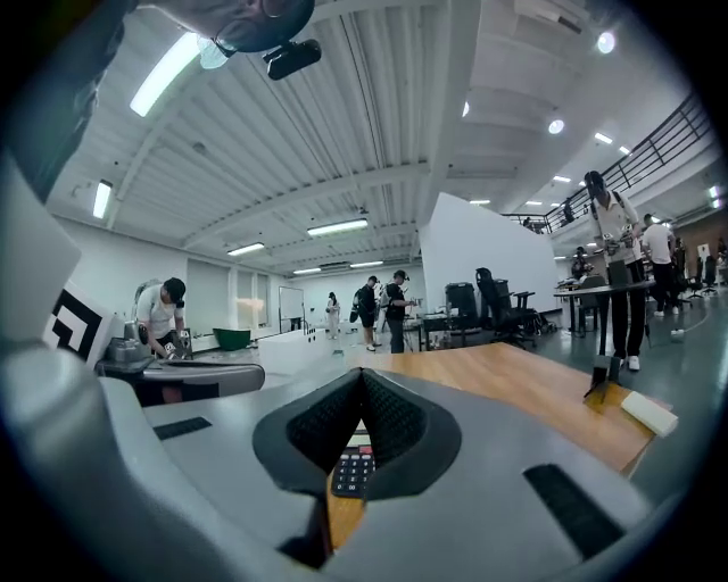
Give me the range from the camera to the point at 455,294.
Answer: approx. 309.0cm
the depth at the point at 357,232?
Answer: approx. 410.0cm
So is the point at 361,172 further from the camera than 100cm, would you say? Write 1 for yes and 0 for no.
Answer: 1
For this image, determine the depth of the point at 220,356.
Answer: approx. 349.0cm
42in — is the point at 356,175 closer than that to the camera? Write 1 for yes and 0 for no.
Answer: 0
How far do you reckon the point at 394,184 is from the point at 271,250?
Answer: approx. 380.6cm
